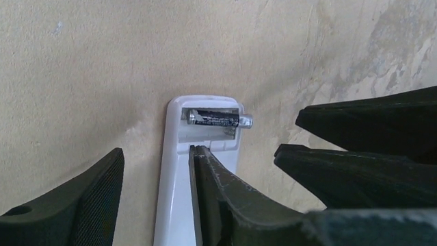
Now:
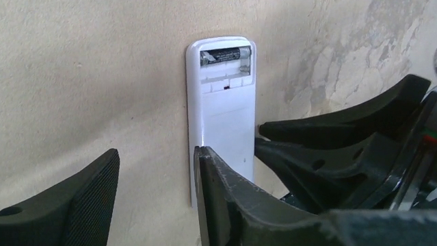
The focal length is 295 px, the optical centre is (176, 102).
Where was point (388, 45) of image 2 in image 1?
[395, 71]
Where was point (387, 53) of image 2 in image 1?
[395, 80]
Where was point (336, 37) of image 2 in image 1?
[334, 72]
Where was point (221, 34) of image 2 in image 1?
[200, 89]
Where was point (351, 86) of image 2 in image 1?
hidden
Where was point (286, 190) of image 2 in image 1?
hidden
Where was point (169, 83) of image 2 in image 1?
[143, 148]
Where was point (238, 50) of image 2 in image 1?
[217, 108]
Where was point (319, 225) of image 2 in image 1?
on the gripper
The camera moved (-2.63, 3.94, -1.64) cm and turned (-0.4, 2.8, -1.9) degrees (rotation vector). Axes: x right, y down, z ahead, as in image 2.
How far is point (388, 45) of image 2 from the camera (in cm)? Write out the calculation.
Same point in image 1: (395, 71)
Lens distortion: small
Corrected for the turn = (395, 71) rotated by (0.4, -2.8, 1.9) degrees = (374, 77)
Disparity in y = 77 - 45 = 32 px
Pixels from centre = 77 - 102 = -25 px
Depth = (focal length * move down - pixels from centre * move ahead) / disparity = (295 * 3.94 - (-25) * (-1.64)) / 32 = (1162.3 - 41) / 32 = 1121.3 / 32 = 35.0 cm
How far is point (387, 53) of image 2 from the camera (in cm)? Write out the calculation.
Same point in image 1: (395, 80)
Lens distortion: small
Corrected for the turn = (395, 80) rotated by (0.4, -2.8, 1.9) degrees = (374, 86)
Disparity in y = 86 - 53 = 33 px
Pixels from centre = 86 - 102 = -16 px
Depth = (focal length * move down - pixels from centre * move ahead) / disparity = (295 * 3.94 - (-16) * (-1.64)) / 33 = (1162.3 - 26.24) / 33 = 1136.06 / 33 = 34.4 cm
